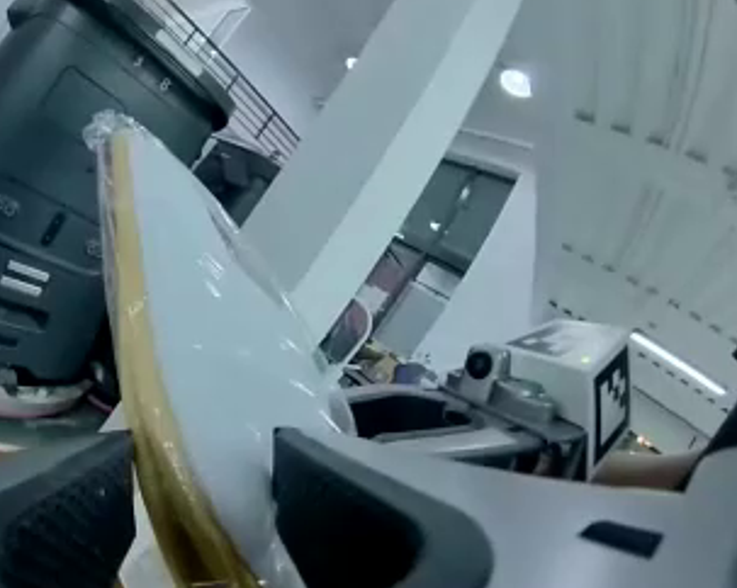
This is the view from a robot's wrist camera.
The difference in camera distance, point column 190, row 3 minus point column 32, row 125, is 378 cm.
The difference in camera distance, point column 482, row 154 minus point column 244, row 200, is 530 cm.
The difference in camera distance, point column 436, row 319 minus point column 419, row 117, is 548 cm.
